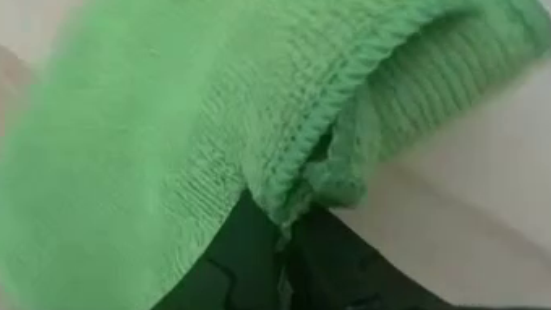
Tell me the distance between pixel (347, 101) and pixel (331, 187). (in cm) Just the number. 1.6
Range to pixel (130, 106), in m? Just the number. 0.183
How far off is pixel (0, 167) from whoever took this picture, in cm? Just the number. 21.3
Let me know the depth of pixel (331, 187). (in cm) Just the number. 9.9
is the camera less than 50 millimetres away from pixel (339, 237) No.
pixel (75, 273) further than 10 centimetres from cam Yes.
